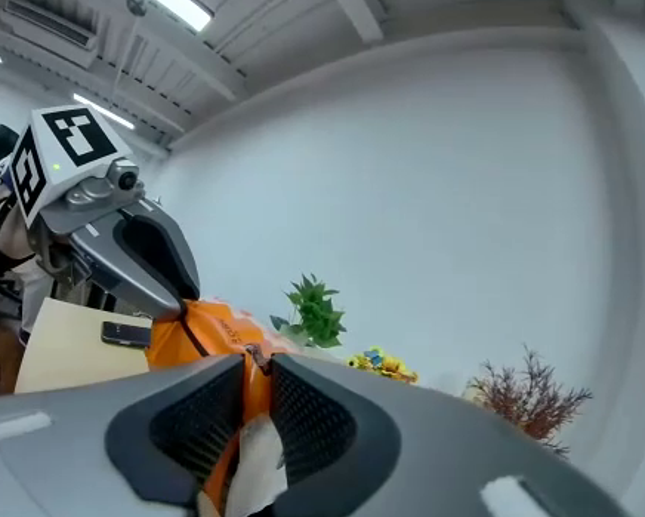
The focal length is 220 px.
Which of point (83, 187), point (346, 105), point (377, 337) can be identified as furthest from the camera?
point (346, 105)

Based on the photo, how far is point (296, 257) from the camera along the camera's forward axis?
1.265 metres

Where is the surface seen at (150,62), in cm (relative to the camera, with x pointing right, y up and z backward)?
(-210.4, 264.3, -174.2)

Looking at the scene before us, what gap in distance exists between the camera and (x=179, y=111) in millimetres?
2752

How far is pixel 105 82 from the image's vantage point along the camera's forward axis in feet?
5.522

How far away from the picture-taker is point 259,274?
54.29 inches

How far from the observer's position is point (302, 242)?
1.268 m

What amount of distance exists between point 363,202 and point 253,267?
2.617 feet

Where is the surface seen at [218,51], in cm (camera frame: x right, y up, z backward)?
(-96.6, 222.5, -163.8)

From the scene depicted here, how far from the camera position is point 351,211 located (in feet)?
3.795

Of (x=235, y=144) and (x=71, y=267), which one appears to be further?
(x=235, y=144)

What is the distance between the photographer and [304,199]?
1.336 m

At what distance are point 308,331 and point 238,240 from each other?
116.8 cm

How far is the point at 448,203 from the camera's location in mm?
918

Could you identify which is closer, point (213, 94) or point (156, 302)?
point (156, 302)

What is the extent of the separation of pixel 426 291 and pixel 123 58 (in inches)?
150.46

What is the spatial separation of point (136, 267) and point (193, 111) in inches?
161.48
